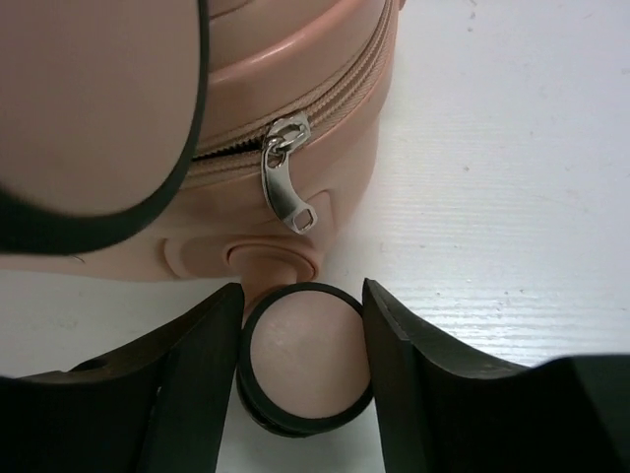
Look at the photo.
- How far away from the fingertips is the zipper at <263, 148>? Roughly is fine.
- 0.06 metres
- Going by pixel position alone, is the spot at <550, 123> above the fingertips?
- yes
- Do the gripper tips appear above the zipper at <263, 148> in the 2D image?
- no
